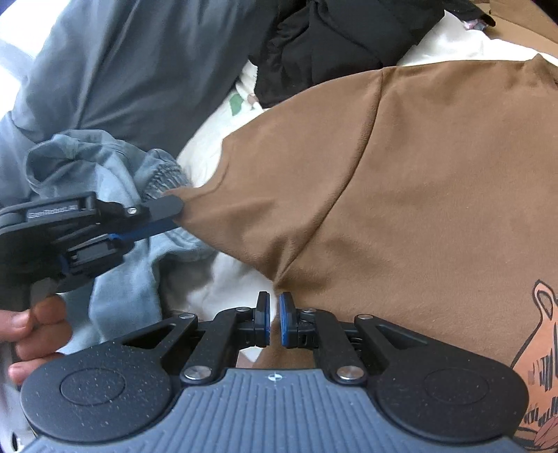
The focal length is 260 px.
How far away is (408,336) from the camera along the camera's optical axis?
69mm

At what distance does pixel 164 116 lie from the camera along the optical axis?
0.38 meters

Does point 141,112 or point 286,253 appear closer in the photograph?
point 286,253

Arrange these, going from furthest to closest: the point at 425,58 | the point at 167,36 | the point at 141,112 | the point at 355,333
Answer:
the point at 141,112 → the point at 167,36 → the point at 425,58 → the point at 355,333

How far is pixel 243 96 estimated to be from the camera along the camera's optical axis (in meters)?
0.36

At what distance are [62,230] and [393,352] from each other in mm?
184

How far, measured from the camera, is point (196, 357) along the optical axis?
0.06m

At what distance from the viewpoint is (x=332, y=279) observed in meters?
0.17

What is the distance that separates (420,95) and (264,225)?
7.08 inches

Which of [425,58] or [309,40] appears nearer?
[425,58]

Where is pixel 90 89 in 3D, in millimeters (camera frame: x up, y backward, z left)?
(240, -294, 306)

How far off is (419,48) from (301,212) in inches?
8.74

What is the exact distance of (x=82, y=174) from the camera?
309 millimetres

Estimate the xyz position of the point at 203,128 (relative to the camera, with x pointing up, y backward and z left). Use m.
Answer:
(0.180, -0.405, 0.124)

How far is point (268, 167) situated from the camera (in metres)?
0.23

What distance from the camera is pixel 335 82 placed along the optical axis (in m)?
0.22

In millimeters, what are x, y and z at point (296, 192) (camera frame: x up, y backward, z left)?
(33, -206, -17)

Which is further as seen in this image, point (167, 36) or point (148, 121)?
point (148, 121)

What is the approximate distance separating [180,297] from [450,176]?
269 mm

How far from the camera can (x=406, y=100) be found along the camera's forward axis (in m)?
0.18

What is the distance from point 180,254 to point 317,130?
17.0cm

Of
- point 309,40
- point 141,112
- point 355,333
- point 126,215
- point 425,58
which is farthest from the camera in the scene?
point 141,112

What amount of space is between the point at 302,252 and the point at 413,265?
0.261ft
